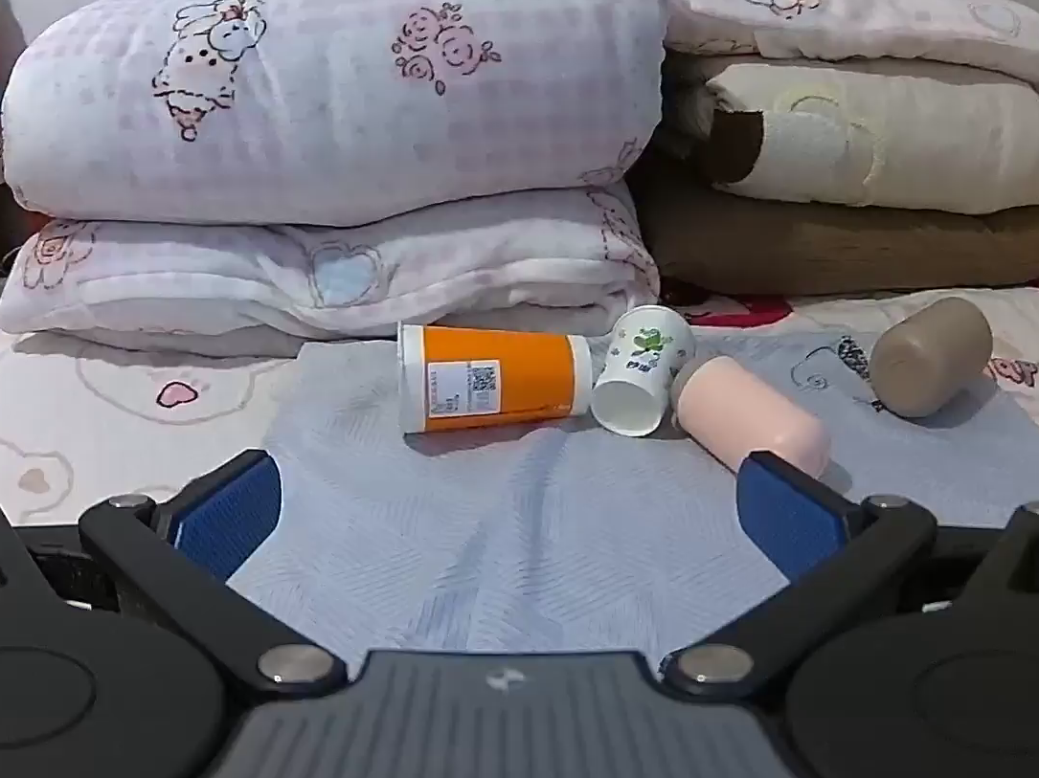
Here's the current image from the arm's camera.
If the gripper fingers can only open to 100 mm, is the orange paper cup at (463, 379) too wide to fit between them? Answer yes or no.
No

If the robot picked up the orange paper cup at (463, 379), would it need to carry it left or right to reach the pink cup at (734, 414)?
Right

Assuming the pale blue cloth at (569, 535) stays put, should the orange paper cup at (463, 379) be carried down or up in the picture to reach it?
Down

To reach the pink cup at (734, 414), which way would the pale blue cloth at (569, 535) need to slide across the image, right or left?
Right

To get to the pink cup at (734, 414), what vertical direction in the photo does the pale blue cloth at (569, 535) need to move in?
Up

